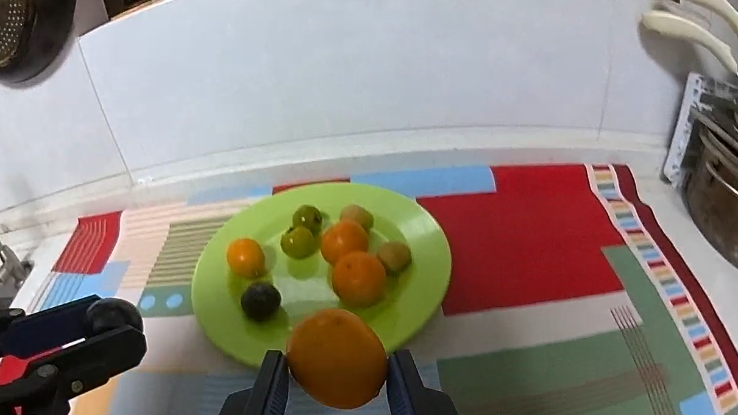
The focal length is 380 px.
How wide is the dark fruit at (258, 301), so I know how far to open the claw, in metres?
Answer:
approx. 0.031 m
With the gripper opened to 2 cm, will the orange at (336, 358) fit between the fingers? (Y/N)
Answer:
N
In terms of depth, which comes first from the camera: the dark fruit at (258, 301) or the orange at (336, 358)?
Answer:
the orange
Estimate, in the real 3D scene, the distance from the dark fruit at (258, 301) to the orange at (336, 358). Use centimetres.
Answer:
approx. 17.1 cm
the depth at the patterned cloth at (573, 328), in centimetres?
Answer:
approx. 24.5 cm
